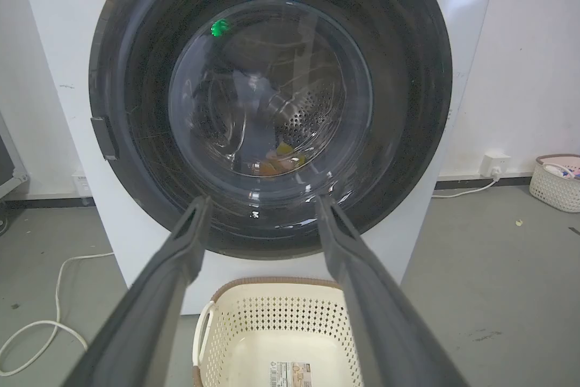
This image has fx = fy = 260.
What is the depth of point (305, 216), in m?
0.449
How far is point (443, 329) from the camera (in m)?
0.592
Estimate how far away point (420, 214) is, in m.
0.499
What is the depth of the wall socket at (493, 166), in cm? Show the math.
Real span ≈ 10.9 cm
Endpoints: (490, 177), (498, 151)
Span in the image = √((498 − 490)² + (177 − 151)²) = 27 px
Depth = focal length × real span / span in the image = 260 × 10.9 / 27 = 105.0 cm
